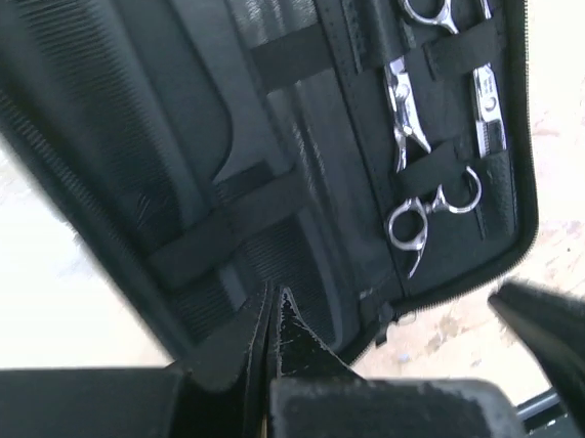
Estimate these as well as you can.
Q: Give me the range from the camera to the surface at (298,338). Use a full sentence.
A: From the viewpoint of this photo, the surface at (298,338) is 9.2 cm away.
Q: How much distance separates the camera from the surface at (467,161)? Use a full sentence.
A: Measured from the camera, the surface at (467,161) is 20.4 cm away.
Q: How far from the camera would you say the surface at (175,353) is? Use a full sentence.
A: The distance between the lens and the surface at (175,353) is 18.8 cm.
